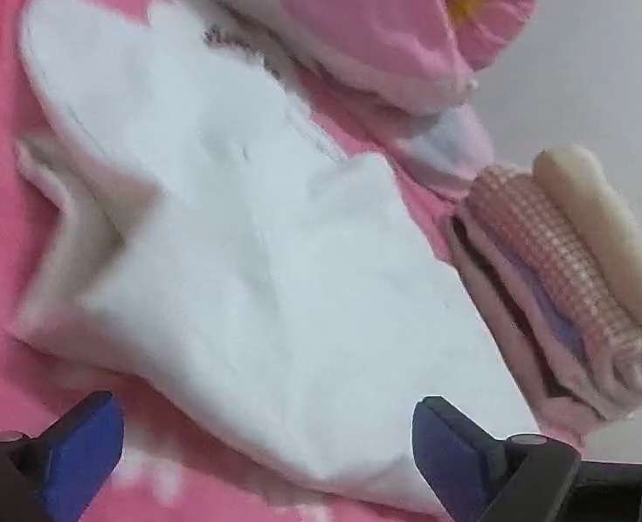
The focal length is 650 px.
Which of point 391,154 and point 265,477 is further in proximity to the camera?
point 391,154

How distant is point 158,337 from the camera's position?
163mm

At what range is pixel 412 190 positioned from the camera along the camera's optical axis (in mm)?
781

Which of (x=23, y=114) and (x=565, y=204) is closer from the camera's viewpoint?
(x=23, y=114)

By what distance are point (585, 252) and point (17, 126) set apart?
59.3 centimetres

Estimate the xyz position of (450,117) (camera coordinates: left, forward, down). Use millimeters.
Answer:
(-180, 879, -196)

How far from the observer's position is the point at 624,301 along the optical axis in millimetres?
612

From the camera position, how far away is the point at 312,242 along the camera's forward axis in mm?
330

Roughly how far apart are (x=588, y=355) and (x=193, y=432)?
0.544 meters

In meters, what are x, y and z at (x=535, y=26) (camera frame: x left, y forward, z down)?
(-0.686, 1.895, -0.729)

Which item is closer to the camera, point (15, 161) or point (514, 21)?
point (15, 161)

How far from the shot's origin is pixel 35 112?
0.737 feet

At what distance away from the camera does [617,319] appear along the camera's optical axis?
2.005 ft

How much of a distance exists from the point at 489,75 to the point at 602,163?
0.474m

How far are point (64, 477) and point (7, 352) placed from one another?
6.1 centimetres

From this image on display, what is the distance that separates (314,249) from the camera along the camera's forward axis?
32.8cm

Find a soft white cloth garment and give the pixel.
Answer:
[266, 282]

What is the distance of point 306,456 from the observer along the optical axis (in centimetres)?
20.4
